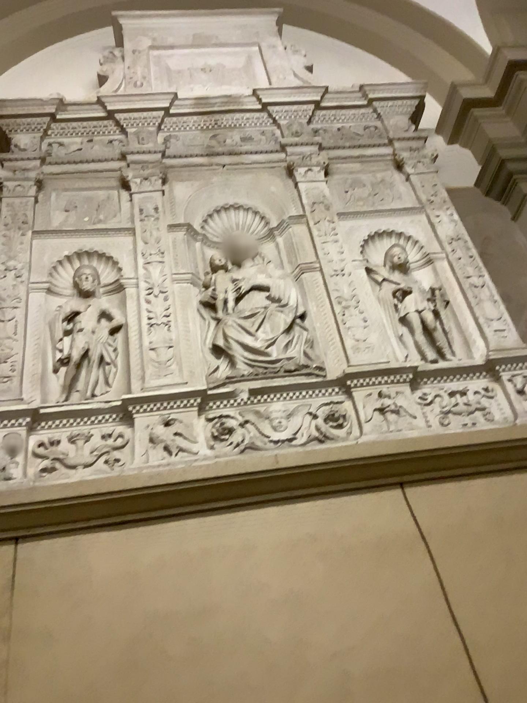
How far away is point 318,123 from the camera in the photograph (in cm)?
311

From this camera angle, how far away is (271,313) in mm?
2375

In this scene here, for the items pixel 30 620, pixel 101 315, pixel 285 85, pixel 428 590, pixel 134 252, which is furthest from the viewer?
pixel 285 85

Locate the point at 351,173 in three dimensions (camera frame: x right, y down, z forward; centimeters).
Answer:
(44, -90, 297)

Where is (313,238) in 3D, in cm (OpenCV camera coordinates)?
(22, -50, 262)

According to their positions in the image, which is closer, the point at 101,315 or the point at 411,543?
the point at 411,543

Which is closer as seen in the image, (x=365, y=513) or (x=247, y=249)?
(x=365, y=513)

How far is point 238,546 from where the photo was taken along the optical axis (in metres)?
1.76

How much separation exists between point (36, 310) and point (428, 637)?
1804mm

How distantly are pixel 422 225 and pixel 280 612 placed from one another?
1.86 meters

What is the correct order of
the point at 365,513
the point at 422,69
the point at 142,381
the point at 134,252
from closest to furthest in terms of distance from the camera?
the point at 365,513, the point at 142,381, the point at 134,252, the point at 422,69

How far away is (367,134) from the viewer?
122 inches

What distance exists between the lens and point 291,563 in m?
1.75

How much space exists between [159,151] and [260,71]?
2.81ft

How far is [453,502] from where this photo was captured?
1889 millimetres

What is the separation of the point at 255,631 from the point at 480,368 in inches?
50.3

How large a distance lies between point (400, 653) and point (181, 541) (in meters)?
0.70

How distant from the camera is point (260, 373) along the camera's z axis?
2184mm

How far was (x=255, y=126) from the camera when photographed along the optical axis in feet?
10.1

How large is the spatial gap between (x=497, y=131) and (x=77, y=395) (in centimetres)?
259

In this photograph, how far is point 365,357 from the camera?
2.27 metres

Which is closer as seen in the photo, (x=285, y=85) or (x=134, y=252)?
(x=134, y=252)

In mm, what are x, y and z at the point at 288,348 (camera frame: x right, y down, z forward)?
(92, -4, 2273)
